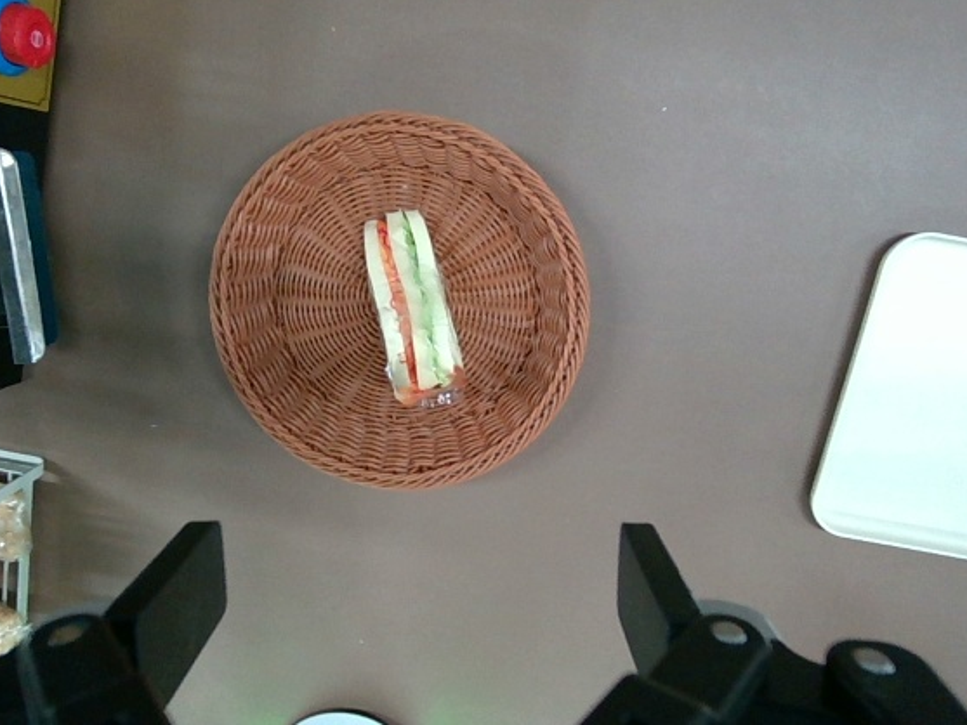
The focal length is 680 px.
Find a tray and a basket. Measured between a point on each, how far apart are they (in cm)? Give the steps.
Tray: pixel (943, 411), depth ≈ 55.5 cm
Basket: pixel (290, 311), depth ≈ 56.5 cm
Gap in the image plane ≈ 55.0 cm
Depth gap = 56.5 - 55.5 = 1.0 cm
Distance = sqrt(gap in the image plane^2 + depth gap^2) = sqrt(55.0^2 + 1.0^2) = 55.0 cm
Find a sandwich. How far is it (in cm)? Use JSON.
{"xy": [410, 318], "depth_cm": 47.1}
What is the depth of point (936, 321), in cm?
54.0
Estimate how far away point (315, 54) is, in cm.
53.2
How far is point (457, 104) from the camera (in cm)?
53.3
